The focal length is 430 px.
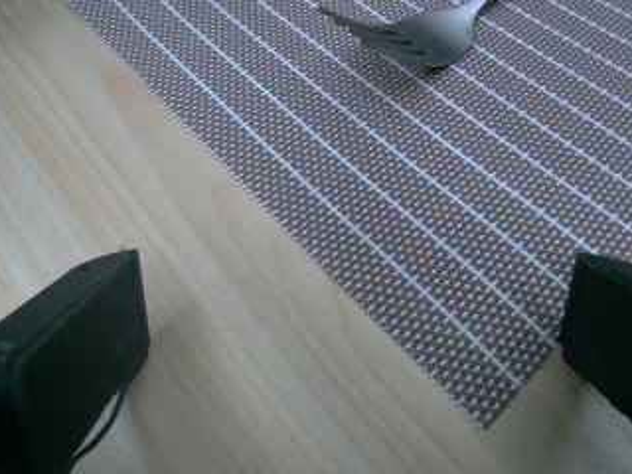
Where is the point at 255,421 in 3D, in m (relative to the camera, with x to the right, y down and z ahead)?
(-0.013, 0.039, 0.089)

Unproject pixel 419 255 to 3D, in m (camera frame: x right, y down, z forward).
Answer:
(0.025, 0.005, 0.106)

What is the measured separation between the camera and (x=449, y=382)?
92 mm

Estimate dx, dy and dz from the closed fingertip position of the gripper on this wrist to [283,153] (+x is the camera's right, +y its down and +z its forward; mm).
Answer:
(-17, -30, 7)

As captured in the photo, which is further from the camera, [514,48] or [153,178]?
[514,48]

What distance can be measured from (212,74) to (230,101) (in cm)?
1.3

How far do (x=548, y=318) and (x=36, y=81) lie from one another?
159mm

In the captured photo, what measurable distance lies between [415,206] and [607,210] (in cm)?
5.0

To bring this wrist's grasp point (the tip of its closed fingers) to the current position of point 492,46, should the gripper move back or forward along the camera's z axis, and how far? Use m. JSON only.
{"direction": "forward", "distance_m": 0.025}

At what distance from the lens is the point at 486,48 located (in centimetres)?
13.7

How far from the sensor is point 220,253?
0.348 ft

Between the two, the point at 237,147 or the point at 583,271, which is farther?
the point at 237,147

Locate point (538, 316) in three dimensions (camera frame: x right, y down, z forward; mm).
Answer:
(51, 18, 99)

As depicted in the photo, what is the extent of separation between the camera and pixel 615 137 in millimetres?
121

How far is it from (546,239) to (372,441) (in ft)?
0.21

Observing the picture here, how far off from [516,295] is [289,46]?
101 mm

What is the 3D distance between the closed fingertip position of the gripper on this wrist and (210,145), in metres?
0.05

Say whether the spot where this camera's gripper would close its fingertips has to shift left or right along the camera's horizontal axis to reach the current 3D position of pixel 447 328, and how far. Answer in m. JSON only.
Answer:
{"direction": "right", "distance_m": 0.022}

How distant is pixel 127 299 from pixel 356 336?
0.05 meters

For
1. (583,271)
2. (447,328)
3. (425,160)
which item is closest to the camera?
(583,271)

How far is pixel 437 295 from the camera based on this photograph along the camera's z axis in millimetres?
101

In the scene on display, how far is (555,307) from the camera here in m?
0.10

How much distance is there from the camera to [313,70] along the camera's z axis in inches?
5.25

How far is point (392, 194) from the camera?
0.371 feet

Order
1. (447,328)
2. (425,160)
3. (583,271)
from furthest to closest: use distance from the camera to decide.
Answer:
(425,160)
(447,328)
(583,271)

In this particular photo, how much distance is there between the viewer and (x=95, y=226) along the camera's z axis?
0.11m

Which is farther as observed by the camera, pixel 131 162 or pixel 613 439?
pixel 131 162
